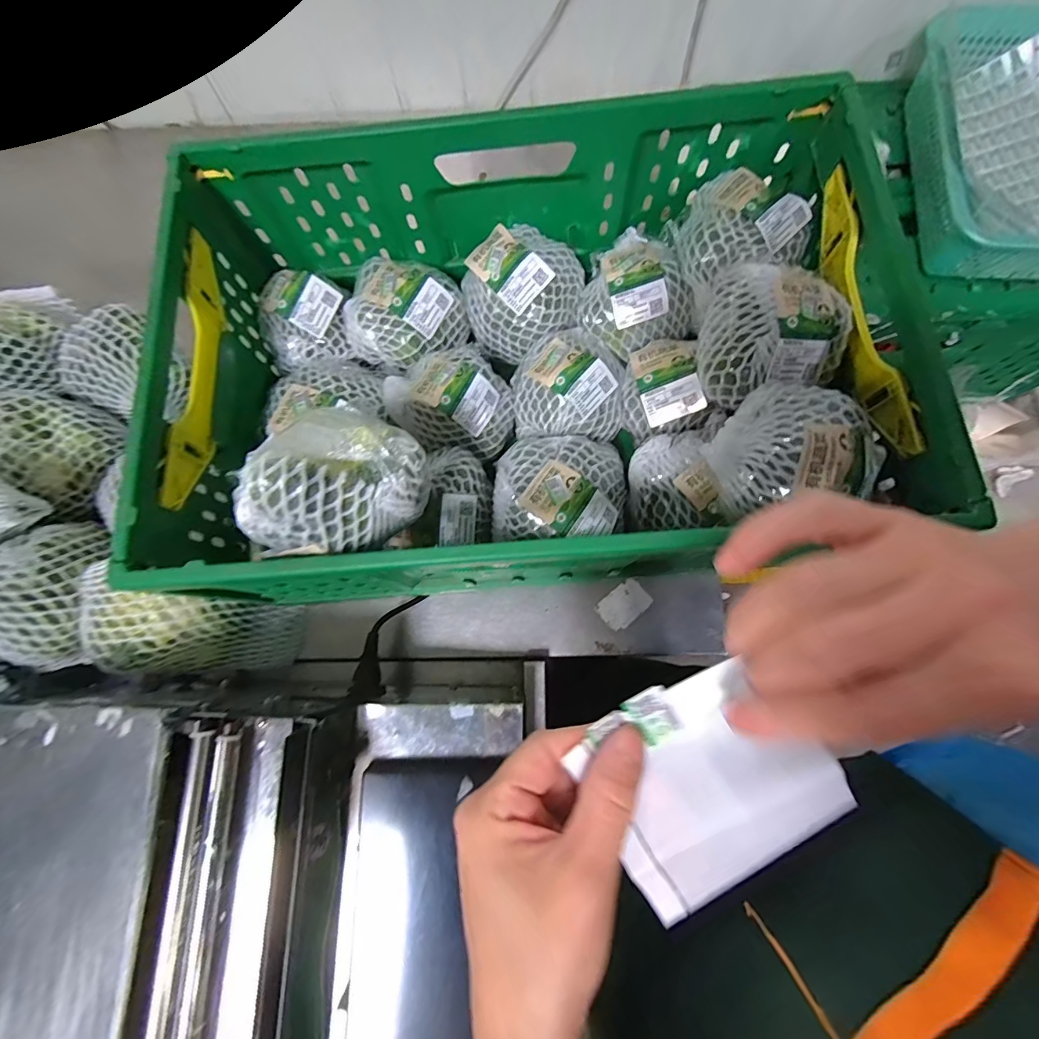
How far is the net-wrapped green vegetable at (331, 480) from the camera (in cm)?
30.4
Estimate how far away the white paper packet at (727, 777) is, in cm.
18.1
